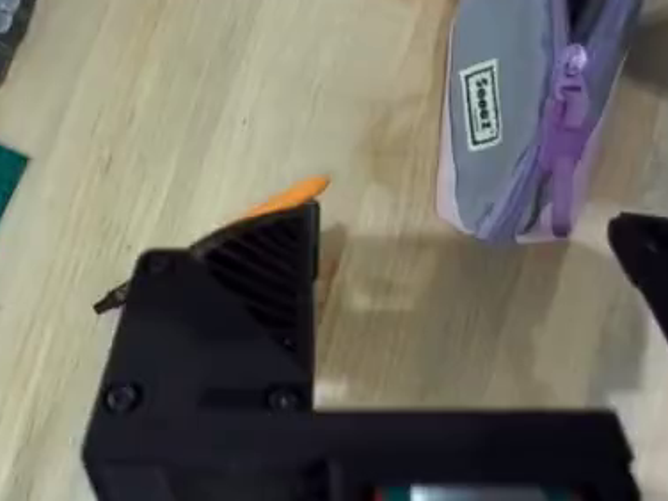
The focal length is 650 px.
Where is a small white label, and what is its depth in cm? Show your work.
Pixel: (480, 75)
Edges: (477, 65), (483, 148)
Span in pixels = √((483 − 477)² + (148 − 65)²) = 83 px
True span ≈ 3.8 cm
Depth = focal length × true span ÷ span in pixels = 650 × 3.8 ÷ 83 = 29.8 cm
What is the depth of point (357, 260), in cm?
34.8
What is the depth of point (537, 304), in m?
0.333
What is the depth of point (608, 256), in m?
0.332
